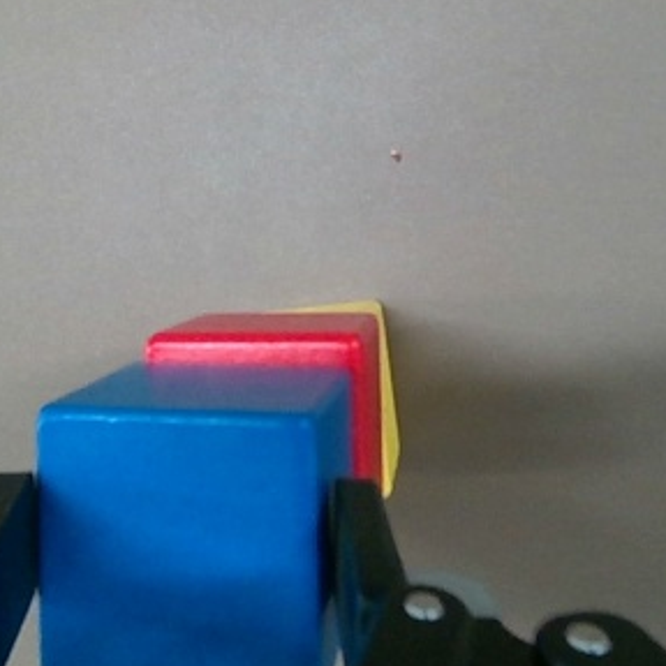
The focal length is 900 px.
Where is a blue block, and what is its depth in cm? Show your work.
Location: (183, 475)
Edge pixels: (39, 536), (323, 544)
Apparent size = sqrt((323 - 39)**2 + (544 - 536)**2) = 284 px
Physical size ~ 4.7 cm
Distance from the camera = focal length * physical size / apparent size = 900 * 4.7 / 284 = 14.9 cm
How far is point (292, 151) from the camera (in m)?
0.293
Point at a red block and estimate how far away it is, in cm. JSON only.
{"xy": [317, 341], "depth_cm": 18.8}
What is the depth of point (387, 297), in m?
0.286
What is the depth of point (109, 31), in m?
0.307
